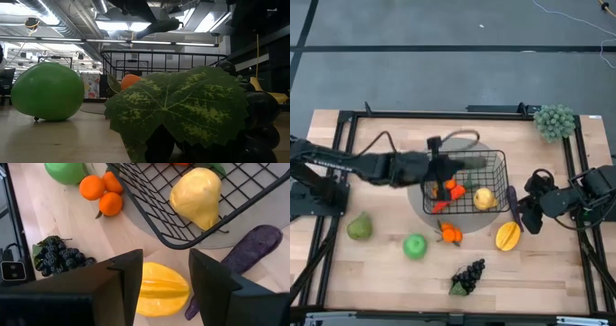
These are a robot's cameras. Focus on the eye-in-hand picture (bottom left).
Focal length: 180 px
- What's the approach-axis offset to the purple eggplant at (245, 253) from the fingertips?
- About 9.1 cm.
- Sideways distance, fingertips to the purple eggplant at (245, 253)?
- Something like 10.8 cm to the right.
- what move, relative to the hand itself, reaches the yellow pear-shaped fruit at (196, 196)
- About 5.1 cm to the right, 1.7 cm up and 12.2 cm forward.
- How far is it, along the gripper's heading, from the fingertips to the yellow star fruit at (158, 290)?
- About 7.0 cm, forward only.
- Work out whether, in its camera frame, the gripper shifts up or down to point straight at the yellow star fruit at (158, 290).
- Direction: down.
